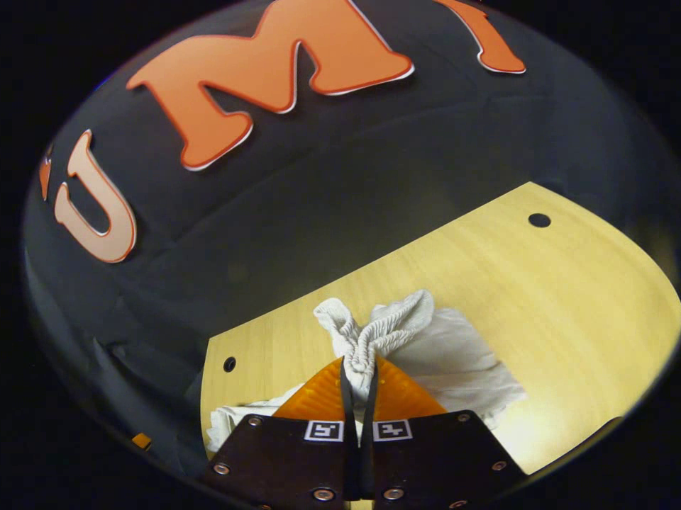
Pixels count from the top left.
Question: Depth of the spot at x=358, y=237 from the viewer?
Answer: Approx. 43.8 cm

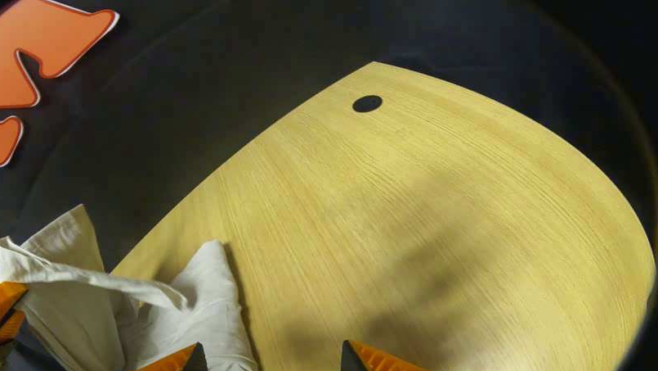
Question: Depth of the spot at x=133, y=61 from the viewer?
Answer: Approx. 27.9 cm

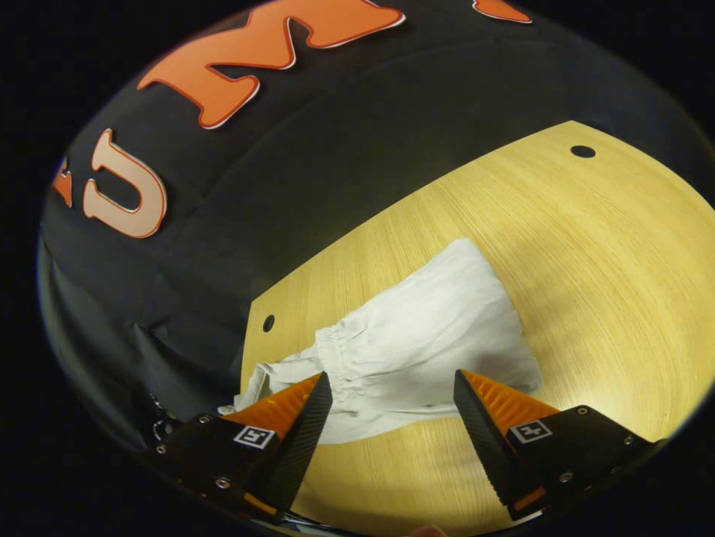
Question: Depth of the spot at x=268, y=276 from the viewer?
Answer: Approx. 61.3 cm

